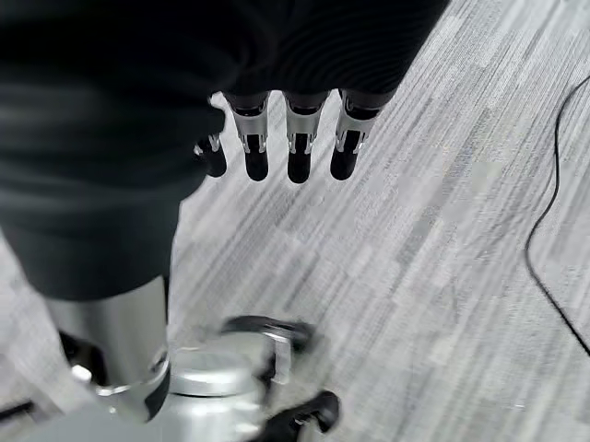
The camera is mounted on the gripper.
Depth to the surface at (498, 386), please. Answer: 55.3 cm
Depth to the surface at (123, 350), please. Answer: 6.1 cm
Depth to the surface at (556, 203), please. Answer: 60.7 cm
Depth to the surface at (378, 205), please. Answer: 62.3 cm
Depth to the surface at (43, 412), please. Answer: 57.3 cm
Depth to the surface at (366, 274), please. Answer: 59.9 cm
